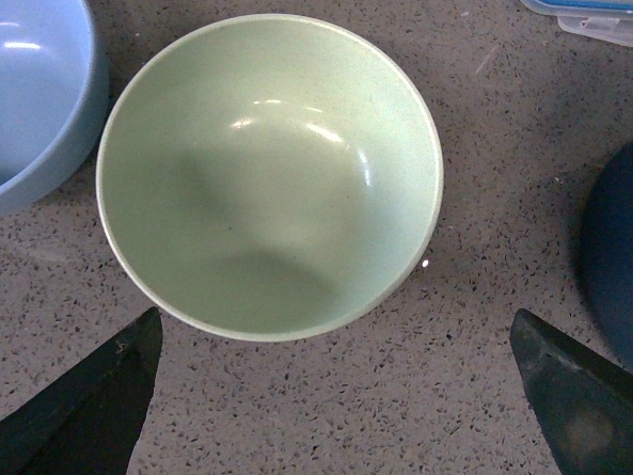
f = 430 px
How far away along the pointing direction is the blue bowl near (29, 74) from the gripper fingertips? 6.4 in
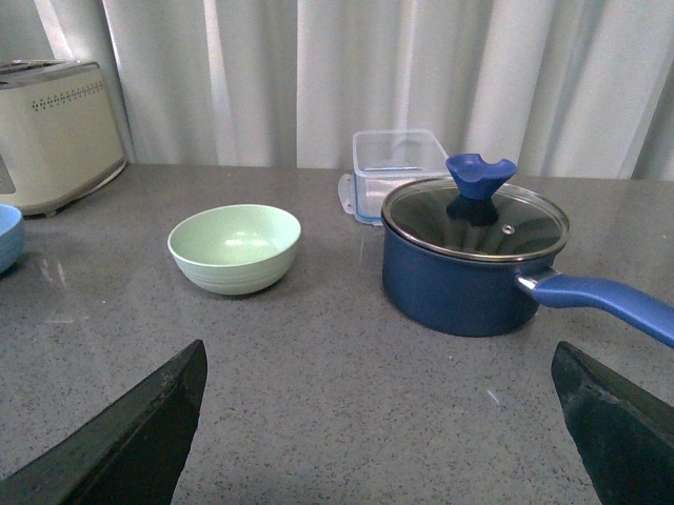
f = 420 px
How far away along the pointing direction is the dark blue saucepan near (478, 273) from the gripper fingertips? 8.4 in
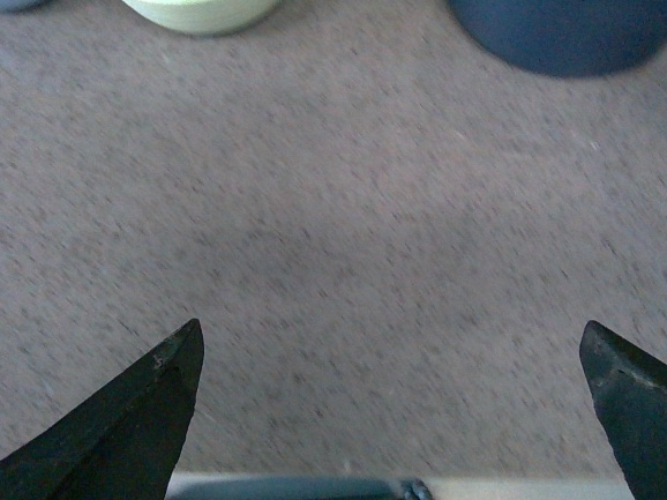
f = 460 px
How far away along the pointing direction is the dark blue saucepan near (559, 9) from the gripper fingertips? 7.4 in
